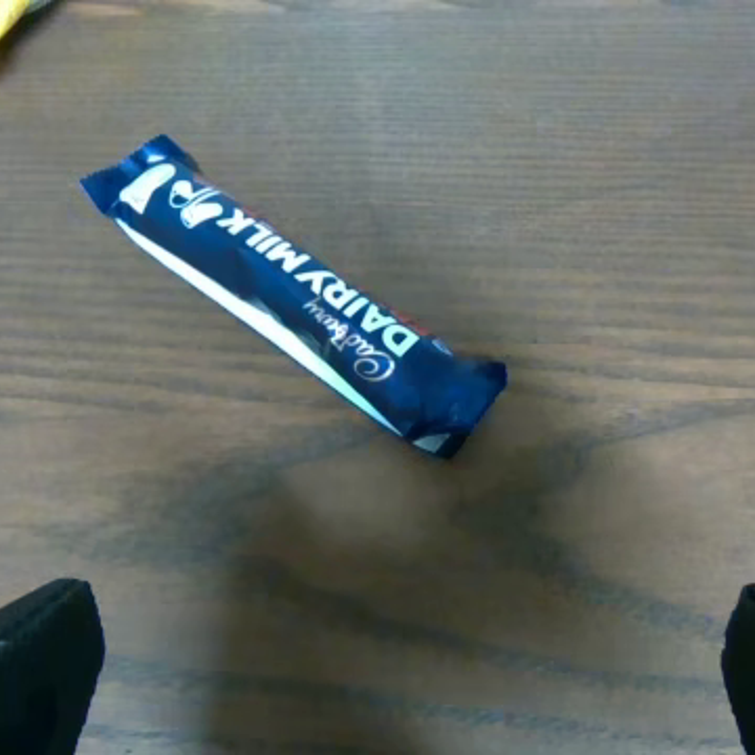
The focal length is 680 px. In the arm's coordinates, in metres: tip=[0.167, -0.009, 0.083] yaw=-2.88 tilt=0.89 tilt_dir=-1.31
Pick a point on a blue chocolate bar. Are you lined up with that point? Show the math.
Blue chocolate bar: at (424, 389)
Where the gripper would land if lowered straight down: (401, 655)
Gap right in the picture ≈ 0.006 m
Gap up in the picture ≈ 0.068 m
Picture right, in the arm's axes = (cos(yaw), sin(yaw)) = (cos(-2.88), sin(-2.88)) = (-0.966, -0.259)
Picture up, in the arm's axes = (-sin(yaw), cos(yaw)) = (0.259, -0.966)
Move = gap right · picture right + gap up · picture up = 0.006 · (-0.966, -0.259) + 0.068 · (0.259, -0.966) = (0.012, -0.067) m
Goal = tip + move = (0.167, -0.009) + (0.012, -0.067) = (0.179, -0.076) m
Length of the move = √(0.012² + (-0.067)²) = 0.068 m
Lined up (within 0.02 m)? 0.068 ≥ 0.02, so no
